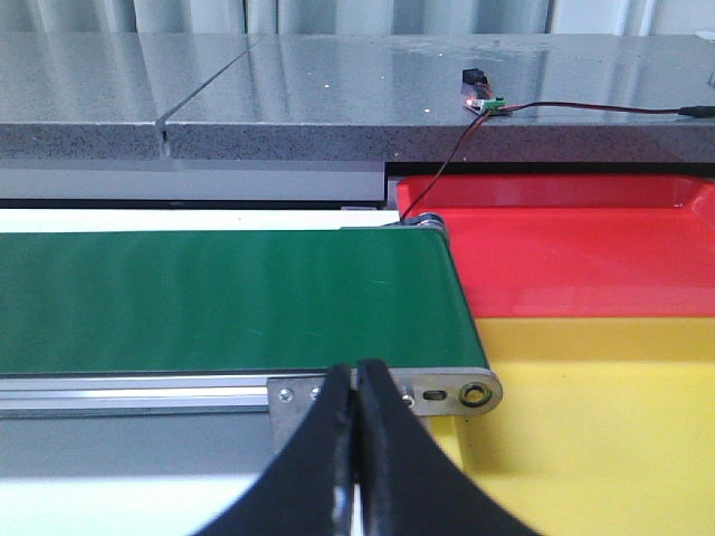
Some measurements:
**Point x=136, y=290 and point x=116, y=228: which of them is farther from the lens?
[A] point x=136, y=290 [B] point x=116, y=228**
B

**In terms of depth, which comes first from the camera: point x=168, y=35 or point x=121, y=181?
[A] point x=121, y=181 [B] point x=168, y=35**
A

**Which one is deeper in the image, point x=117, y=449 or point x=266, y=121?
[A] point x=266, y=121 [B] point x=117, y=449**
A

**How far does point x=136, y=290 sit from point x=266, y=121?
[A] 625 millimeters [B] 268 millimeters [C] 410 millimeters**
B

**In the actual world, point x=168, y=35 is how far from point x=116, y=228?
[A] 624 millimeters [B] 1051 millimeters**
A

